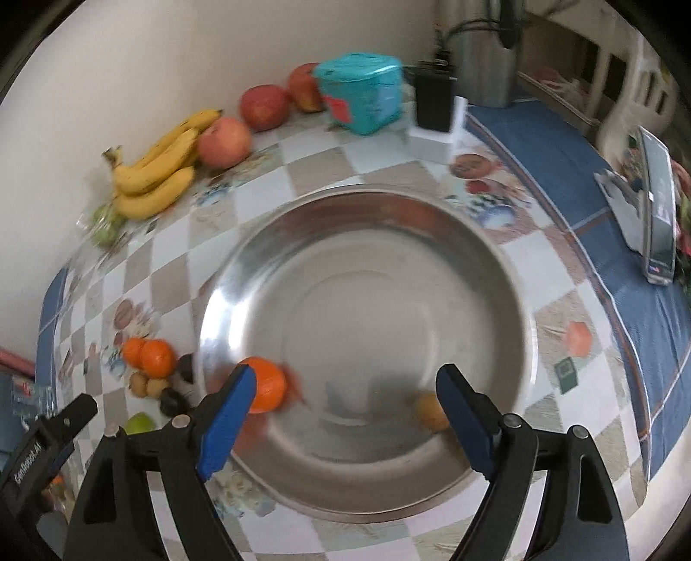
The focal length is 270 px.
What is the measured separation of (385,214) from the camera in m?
0.197

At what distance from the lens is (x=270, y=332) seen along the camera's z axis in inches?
7.82

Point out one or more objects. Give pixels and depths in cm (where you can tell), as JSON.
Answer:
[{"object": "metal can", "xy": [486, 65]}, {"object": "white box", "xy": [432, 146], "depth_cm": 21.7}, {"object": "steel bowl", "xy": [475, 259], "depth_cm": 16.6}]

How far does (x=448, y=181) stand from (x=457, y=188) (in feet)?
0.035

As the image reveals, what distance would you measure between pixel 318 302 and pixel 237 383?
11.3cm

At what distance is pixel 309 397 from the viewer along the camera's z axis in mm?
176

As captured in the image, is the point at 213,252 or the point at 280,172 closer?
the point at 213,252

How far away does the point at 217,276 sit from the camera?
191mm

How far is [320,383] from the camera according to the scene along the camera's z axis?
178 millimetres

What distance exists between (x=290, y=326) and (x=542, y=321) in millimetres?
194

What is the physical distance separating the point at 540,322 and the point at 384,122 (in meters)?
0.262

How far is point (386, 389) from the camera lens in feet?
0.553

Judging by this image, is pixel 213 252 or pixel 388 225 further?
pixel 213 252

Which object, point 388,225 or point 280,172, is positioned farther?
point 280,172

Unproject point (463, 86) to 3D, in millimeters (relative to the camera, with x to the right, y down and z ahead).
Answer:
(163, -289, 250)

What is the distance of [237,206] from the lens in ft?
0.850

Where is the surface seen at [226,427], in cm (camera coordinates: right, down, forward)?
(-4.1, 4.5, 7.7)

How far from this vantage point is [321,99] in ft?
0.927
